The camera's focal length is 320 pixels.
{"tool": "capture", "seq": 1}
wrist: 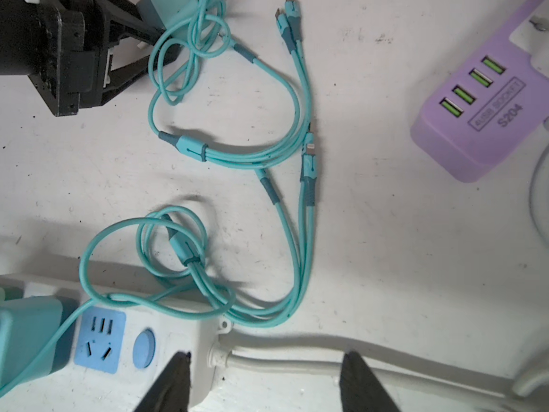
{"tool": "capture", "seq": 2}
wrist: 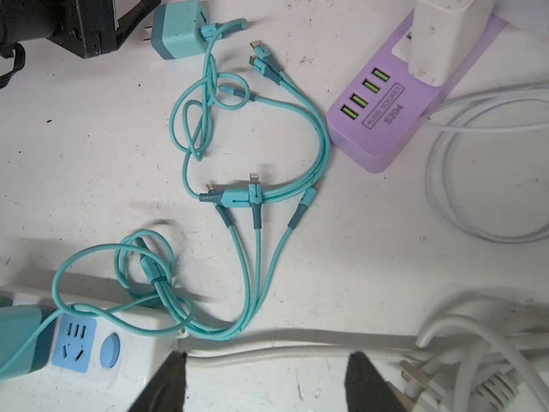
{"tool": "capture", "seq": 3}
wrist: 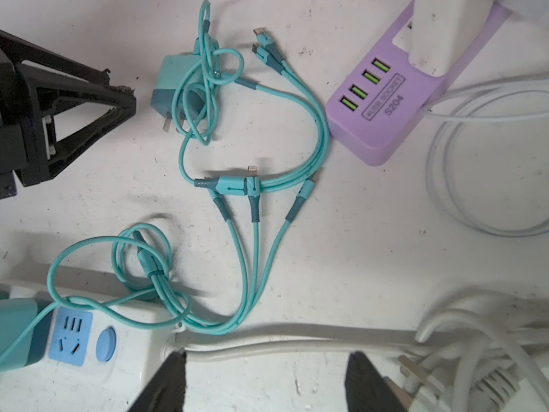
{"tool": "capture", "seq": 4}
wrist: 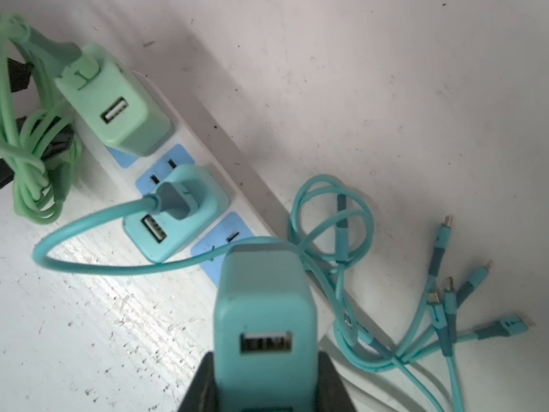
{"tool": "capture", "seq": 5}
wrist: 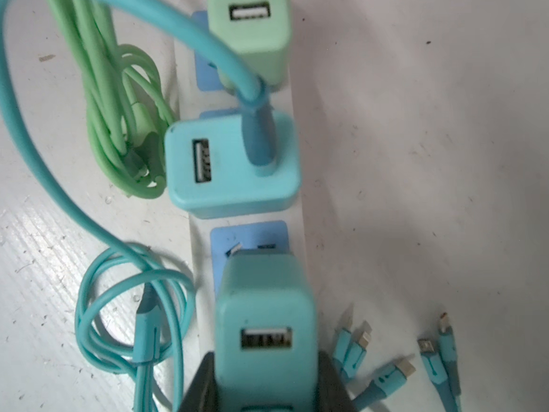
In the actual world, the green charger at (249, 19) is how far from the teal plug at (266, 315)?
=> Going straight from the green charger at (249, 19) to the teal plug at (266, 315) covers 7.9 cm.
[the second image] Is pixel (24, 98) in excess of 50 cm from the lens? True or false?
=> False
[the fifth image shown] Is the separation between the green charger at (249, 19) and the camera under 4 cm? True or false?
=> False
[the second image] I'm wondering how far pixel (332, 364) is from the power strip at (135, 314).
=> Measured in 3D, the distance from the power strip at (135, 314) to pixel (332, 364) is 14.0 cm.
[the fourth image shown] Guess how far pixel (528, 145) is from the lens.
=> From the lens, pixel (528, 145) is about 22.4 cm away.
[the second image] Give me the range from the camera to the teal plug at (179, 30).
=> The teal plug at (179, 30) appears at a camera distance of 27.0 cm.
